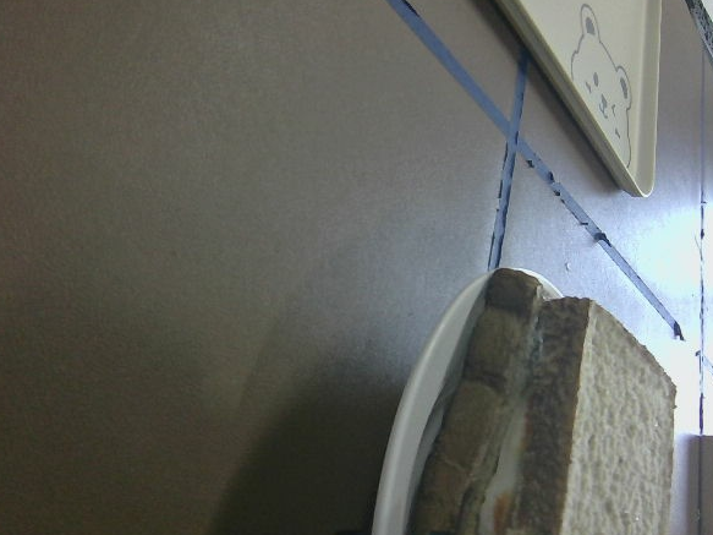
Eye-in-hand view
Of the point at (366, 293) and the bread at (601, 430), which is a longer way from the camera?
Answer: point at (366, 293)
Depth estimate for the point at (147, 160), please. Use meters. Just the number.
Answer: 0.149
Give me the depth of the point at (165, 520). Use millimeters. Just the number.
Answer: 144
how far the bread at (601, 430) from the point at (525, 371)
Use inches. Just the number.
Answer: 1.1
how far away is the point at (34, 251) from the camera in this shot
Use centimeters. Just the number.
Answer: 12.8
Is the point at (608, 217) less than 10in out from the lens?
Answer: No.
